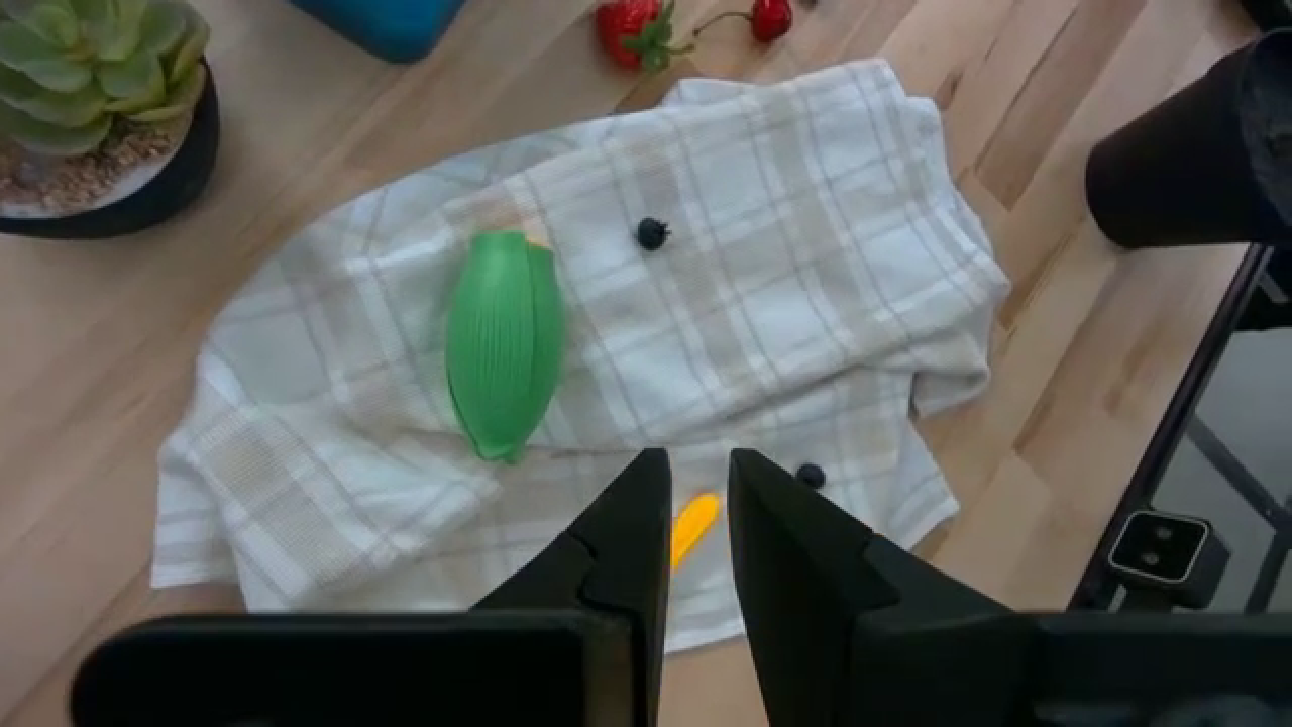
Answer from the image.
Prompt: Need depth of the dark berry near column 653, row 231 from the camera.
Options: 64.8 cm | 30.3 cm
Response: 30.3 cm

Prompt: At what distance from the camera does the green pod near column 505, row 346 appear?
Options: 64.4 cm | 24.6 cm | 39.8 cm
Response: 24.6 cm

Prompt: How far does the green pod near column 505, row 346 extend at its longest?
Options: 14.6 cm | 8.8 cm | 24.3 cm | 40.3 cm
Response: 8.8 cm

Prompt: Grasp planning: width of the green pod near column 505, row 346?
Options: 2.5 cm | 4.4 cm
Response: 4.4 cm

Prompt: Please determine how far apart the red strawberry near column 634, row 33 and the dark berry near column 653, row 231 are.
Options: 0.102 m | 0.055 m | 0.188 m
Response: 0.102 m

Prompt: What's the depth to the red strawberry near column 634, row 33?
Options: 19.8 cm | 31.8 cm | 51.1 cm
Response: 31.8 cm

